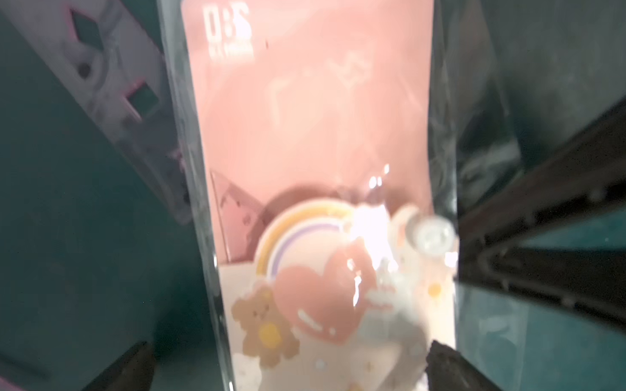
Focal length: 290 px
I'm wondering how far the point at (554, 276) is from the point at (510, 364). Measure in millimeters. Roughly 44 mm.
Estimate depth: the point at (361, 92). Measure in millimeters. Roughly 95 mm.
What is the direct line distance between the point at (537, 193) and the point at (274, 243) (millimeters)? Roughly 78 mm.
How far is the point at (274, 243) from me, looking through this camera (millimeters)? Roughly 94 mm.
Depth estimate for the point at (537, 193), please. Measure in millimeters. Roughly 85 mm.
